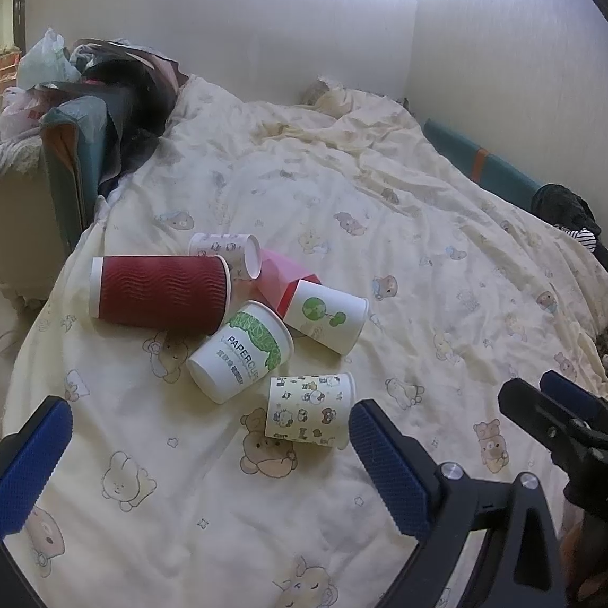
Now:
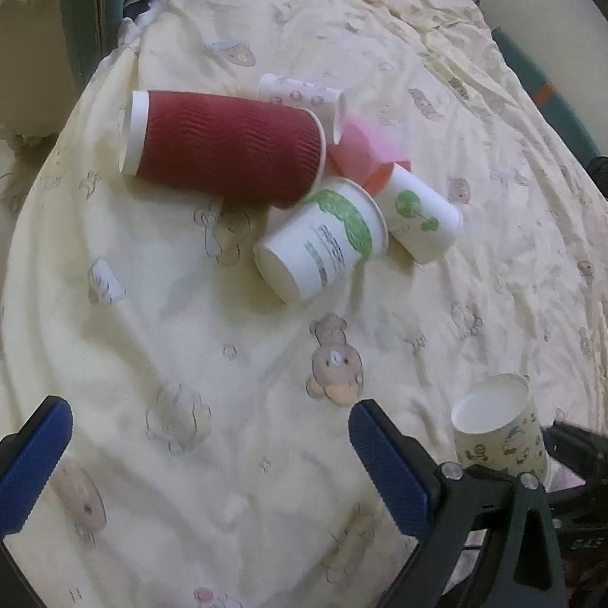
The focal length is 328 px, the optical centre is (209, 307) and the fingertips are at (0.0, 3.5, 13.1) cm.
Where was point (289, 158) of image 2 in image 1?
[201, 294]
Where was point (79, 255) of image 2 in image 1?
[59, 371]
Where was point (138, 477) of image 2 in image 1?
[93, 522]
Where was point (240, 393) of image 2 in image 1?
[181, 470]
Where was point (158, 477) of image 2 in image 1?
[109, 524]
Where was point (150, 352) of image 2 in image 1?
[106, 433]
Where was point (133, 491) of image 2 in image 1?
[88, 533]
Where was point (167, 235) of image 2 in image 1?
[123, 360]
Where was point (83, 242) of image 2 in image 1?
[62, 361]
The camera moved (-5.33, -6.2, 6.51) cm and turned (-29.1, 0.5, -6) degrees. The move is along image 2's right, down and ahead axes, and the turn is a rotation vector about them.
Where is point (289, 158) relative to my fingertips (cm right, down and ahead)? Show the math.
Match in image 1: (201, 294)
Lens distortion: too large to triangulate
Depth ≈ 19.6 cm
Right of the camera ≈ 5.3 cm
Down from the camera ≈ -9.8 cm
Offset = (right, down, depth) - fingertips = (5.3, -9.8, 19.6) - (0.0, 3.5, 13.1) = (5.3, -13.3, 6.5) cm
Would the fingertips close on that exact spot? no
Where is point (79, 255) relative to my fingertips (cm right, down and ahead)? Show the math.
Match in image 1: (59, 371)
Lens distortion: too large to triangulate
Depth ≈ 20.0 cm
Right of the camera ≈ -8.5 cm
Down from the camera ≈ -3.3 cm
Offset = (right, down, depth) - fingertips = (-8.5, -3.3, 20.0) - (0.0, 3.5, 13.1) = (-8.5, -6.8, 6.9) cm
Would the fingertips close on that exact spot? no
